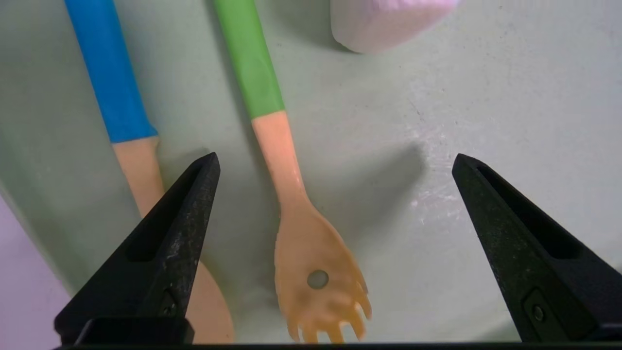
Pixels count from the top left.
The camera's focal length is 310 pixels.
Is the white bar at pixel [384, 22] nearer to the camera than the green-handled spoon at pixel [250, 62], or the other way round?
the white bar

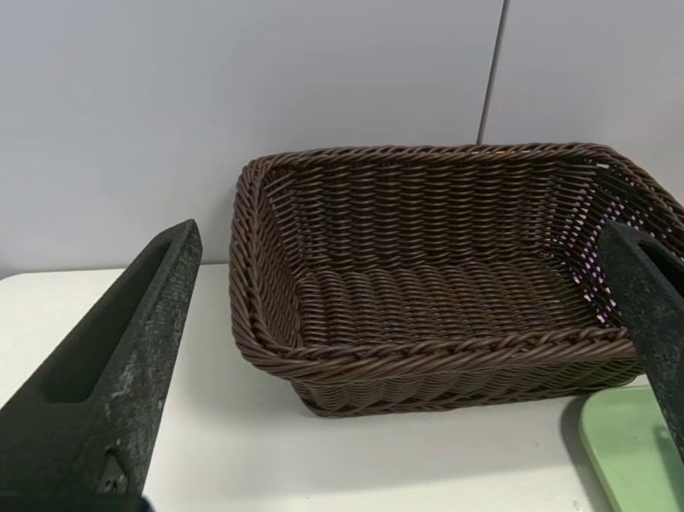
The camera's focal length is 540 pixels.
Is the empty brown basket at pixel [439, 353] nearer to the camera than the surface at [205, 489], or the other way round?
the empty brown basket at pixel [439, 353]

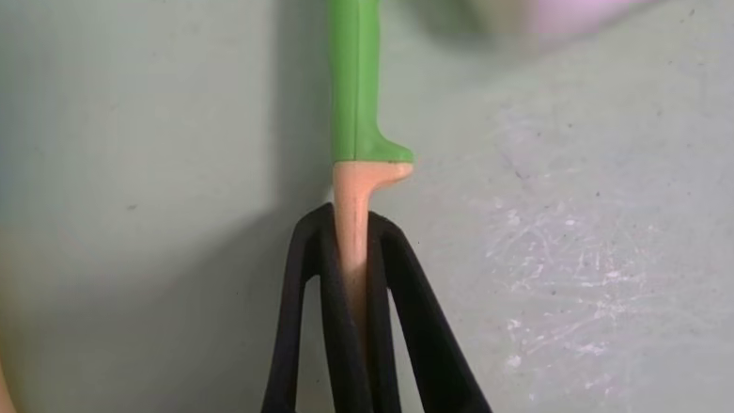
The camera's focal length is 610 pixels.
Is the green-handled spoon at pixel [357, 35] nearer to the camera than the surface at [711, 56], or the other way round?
the green-handled spoon at pixel [357, 35]

